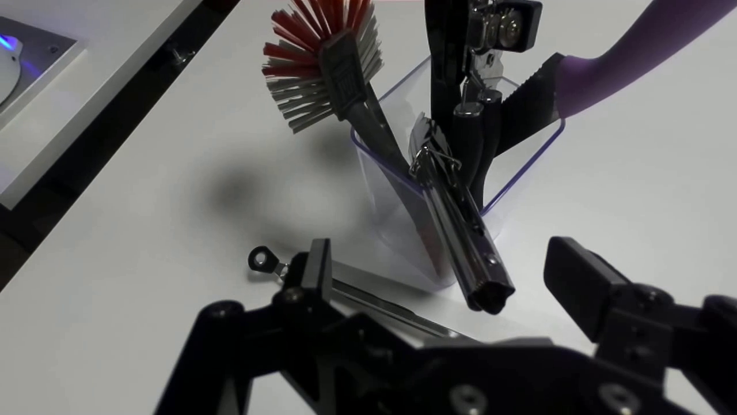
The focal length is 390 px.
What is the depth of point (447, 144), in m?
0.263
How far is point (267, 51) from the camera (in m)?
0.200
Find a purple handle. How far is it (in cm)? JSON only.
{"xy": [674, 21], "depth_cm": 15.7}
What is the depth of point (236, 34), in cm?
56.6
